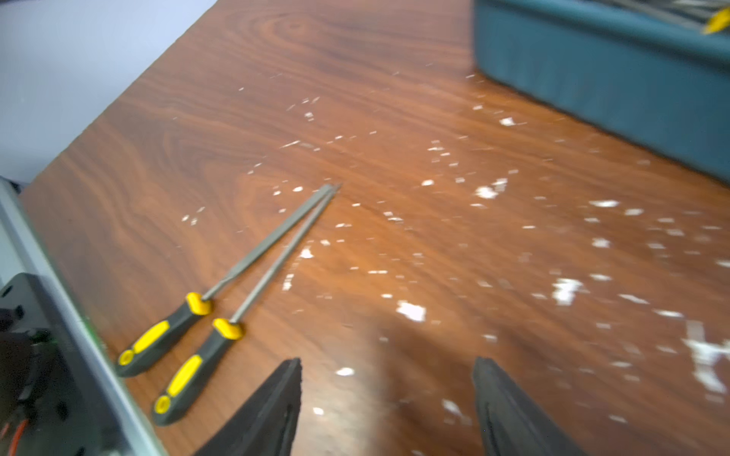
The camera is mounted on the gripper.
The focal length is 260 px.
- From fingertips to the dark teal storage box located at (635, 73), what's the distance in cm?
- ~18.7 cm
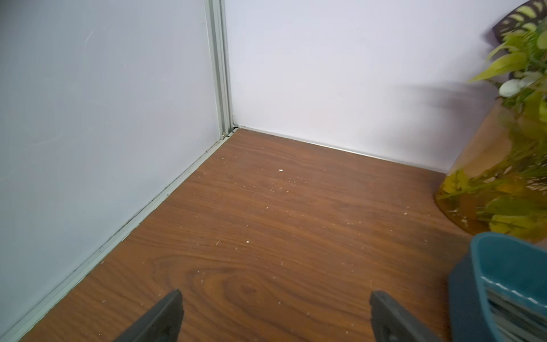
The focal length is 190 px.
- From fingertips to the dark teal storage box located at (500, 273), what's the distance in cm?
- ~31.5 cm
